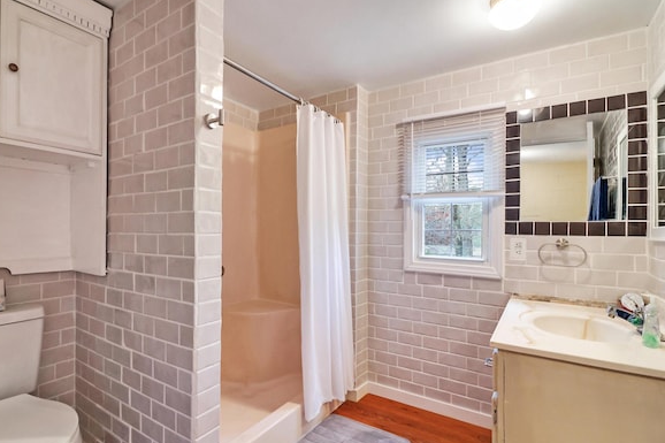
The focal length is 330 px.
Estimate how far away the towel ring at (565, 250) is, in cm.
193.0
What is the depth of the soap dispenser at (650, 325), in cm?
128.4
